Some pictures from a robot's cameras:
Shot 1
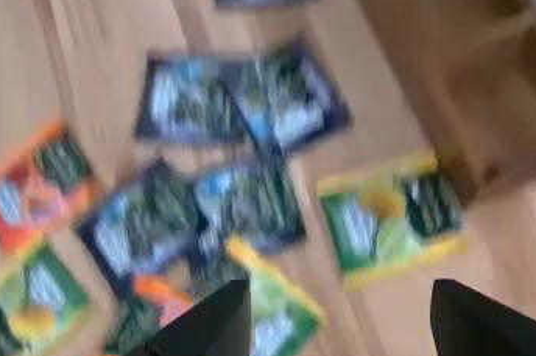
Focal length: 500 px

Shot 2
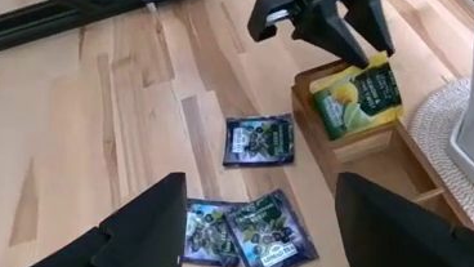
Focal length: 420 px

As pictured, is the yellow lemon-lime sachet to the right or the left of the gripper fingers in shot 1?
right
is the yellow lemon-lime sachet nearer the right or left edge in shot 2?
right
